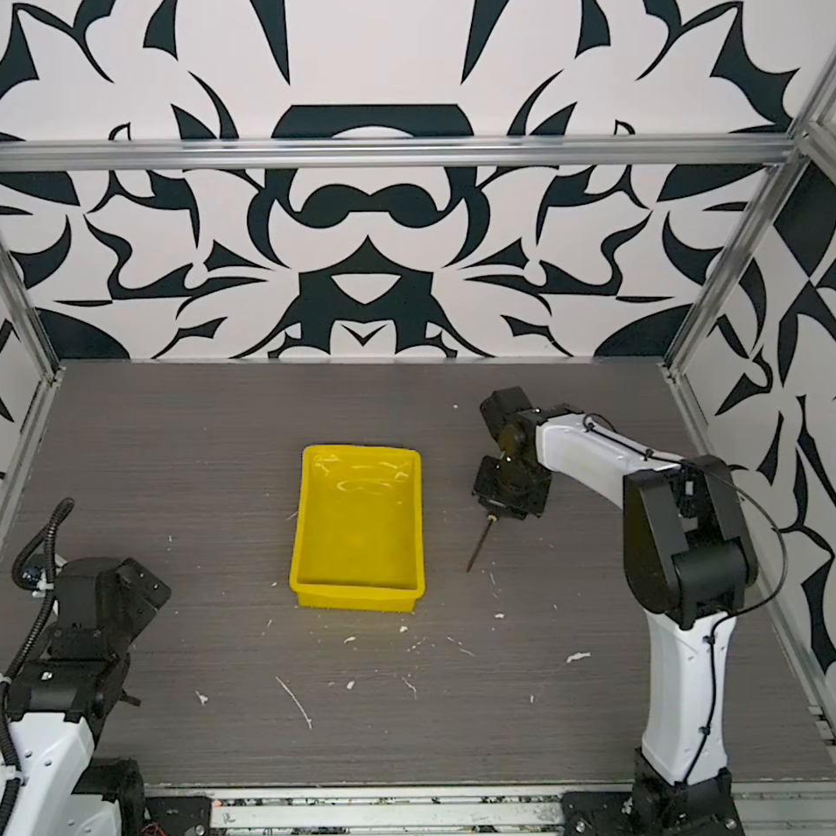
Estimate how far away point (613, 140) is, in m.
0.957
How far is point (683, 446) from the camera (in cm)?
113.8
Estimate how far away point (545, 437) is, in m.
0.753
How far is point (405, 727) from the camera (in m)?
0.835
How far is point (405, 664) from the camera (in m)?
0.885
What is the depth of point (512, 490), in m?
0.897
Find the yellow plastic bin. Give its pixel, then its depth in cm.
(356, 545), 99.2 cm
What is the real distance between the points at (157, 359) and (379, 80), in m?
0.643
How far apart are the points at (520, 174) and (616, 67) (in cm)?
18.1
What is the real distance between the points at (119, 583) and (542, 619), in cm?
57.8
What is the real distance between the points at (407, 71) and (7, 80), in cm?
53.7
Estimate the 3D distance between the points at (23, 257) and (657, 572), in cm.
105.0
